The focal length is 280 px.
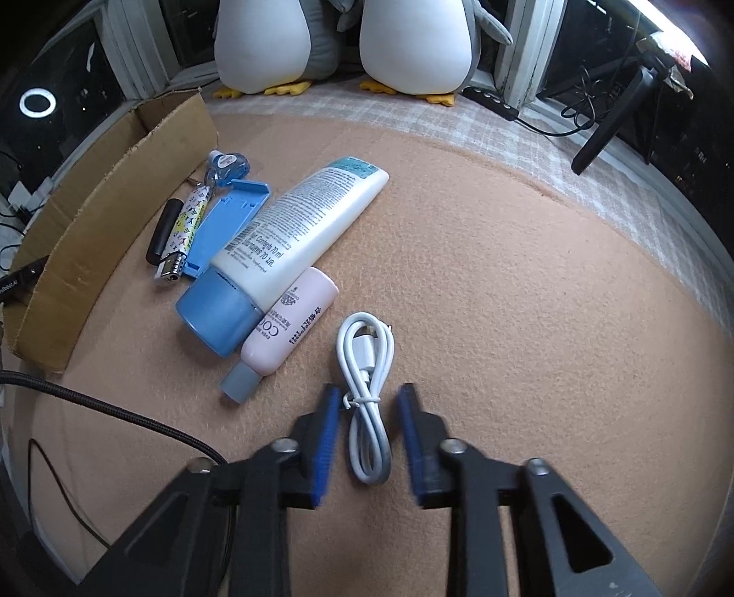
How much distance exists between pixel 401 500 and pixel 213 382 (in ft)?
0.360

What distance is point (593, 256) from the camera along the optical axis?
0.515ft

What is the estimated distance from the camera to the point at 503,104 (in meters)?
0.222

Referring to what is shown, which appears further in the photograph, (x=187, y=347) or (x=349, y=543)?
(x=187, y=347)

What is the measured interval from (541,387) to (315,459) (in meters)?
0.119

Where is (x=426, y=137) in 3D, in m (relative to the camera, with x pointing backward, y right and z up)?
(-0.199, 0.049, 0.151)

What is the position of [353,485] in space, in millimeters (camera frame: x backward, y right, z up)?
(-113, -6, -75)

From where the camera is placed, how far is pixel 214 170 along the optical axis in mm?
172

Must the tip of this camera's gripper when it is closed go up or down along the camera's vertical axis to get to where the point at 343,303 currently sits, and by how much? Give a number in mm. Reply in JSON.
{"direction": "up", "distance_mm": 44}

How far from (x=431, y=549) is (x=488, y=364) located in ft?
0.319

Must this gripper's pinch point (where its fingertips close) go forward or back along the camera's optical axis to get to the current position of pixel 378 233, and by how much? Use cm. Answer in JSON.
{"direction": "forward", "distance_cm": 3.1}

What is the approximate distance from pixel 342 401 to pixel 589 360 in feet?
0.473

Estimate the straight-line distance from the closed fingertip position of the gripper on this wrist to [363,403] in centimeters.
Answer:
1.5

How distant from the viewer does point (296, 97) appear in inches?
9.51

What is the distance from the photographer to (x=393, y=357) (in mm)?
135

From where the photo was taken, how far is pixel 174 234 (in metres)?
0.149

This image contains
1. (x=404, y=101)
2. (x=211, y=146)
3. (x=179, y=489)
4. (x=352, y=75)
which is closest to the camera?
(x=179, y=489)

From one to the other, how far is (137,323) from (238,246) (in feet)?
0.326

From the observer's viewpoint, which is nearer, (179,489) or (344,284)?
(179,489)

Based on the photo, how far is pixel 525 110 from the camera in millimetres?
232

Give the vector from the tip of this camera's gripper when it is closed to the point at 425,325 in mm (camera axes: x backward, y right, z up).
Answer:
(-10, 28, 33)

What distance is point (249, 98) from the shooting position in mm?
252

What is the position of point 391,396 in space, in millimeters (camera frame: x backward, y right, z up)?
(-128, 11, -36)

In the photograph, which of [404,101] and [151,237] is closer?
[151,237]

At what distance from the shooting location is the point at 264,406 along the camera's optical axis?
126 millimetres

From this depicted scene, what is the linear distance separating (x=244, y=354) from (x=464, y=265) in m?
0.124

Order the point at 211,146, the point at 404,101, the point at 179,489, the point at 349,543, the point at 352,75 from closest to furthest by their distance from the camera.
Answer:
the point at 179,489, the point at 349,543, the point at 211,146, the point at 404,101, the point at 352,75
